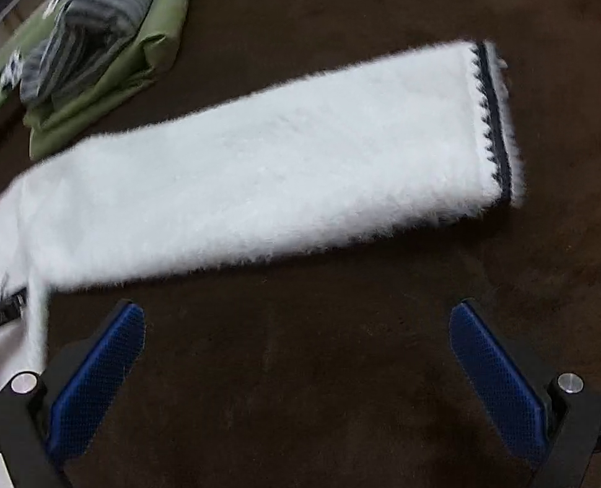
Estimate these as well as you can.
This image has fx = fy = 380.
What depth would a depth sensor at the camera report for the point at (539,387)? 68 mm
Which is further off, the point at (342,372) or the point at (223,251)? the point at (223,251)
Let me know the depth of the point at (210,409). 174 mm
